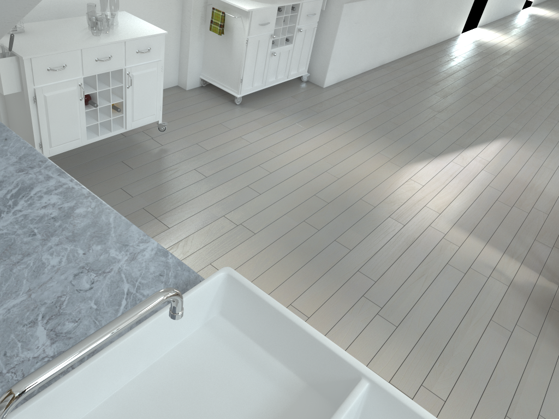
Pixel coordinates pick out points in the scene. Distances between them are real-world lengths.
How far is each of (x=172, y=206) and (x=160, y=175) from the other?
0.37 m

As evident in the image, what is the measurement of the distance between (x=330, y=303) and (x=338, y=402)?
151 cm

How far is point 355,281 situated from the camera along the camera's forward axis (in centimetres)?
296

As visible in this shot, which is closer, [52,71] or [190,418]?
[190,418]

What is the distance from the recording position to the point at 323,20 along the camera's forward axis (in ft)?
16.6

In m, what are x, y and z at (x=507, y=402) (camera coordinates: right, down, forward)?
(1.15, 1.05, 2.44)

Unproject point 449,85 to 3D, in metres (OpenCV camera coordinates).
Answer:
(2.16, -1.39, 6.14)

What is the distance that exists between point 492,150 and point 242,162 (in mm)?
2619

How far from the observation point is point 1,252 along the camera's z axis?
55.2 inches

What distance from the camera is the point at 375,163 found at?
13.7 ft

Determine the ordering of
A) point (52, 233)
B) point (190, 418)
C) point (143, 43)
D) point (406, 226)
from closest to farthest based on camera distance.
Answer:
point (190, 418)
point (52, 233)
point (143, 43)
point (406, 226)

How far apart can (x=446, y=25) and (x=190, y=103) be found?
497 centimetres

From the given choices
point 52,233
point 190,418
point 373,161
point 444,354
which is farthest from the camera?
point 373,161

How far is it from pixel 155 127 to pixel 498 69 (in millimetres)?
5421

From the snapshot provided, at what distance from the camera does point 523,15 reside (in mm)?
10848

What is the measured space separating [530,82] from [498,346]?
536 cm

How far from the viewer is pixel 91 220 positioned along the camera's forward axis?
158 cm

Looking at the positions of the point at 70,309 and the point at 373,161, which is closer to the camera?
the point at 70,309

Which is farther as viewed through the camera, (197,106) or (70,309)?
(197,106)

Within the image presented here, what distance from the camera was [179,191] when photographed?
3.38m

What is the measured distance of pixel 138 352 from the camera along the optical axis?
1.24 meters

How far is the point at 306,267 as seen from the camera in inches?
117

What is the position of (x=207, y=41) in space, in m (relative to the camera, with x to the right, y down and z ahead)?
(-0.68, -1.44, 4.55)
